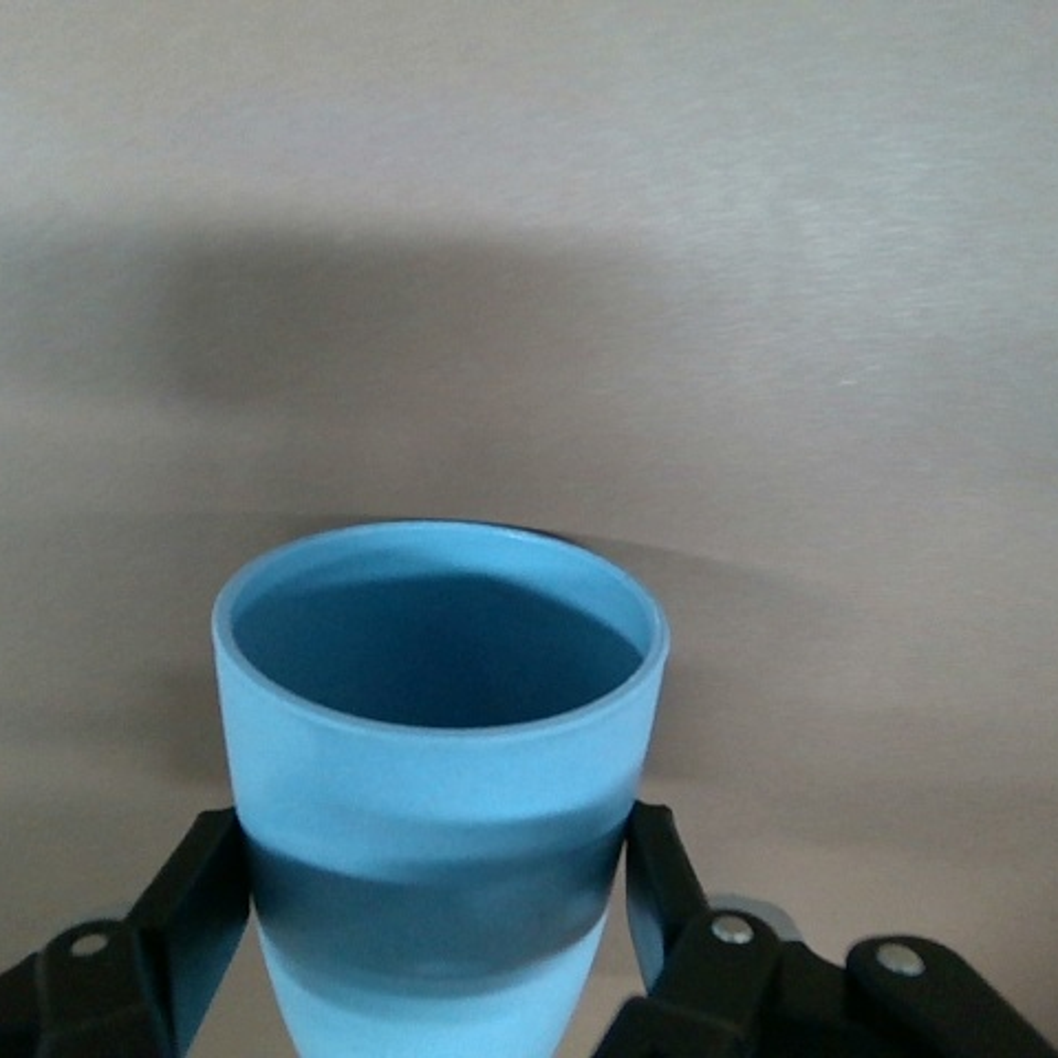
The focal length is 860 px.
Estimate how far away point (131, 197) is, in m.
0.163
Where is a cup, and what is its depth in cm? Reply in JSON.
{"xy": [439, 684], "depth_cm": 18.8}
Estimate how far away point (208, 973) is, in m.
0.132
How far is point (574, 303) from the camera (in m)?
0.163
